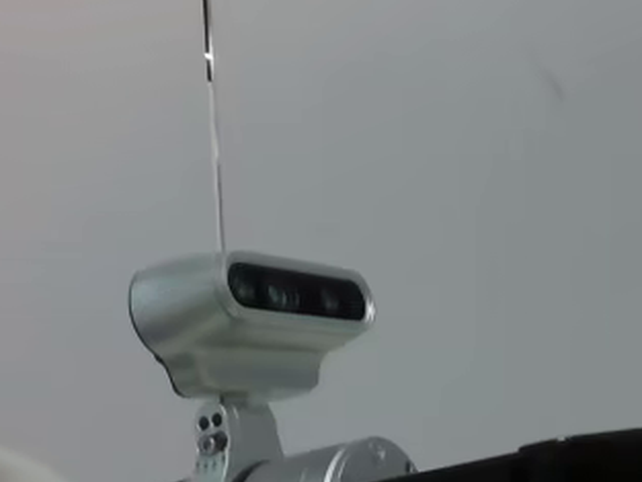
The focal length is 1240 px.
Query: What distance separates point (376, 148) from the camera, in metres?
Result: The camera is 0.866 metres from point (376, 148).
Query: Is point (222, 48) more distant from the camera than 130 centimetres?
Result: no
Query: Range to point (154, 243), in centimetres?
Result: Depth: 83.1 centimetres.
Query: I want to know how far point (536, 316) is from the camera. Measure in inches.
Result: Roughly 34.2 inches.
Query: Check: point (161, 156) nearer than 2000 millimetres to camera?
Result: yes
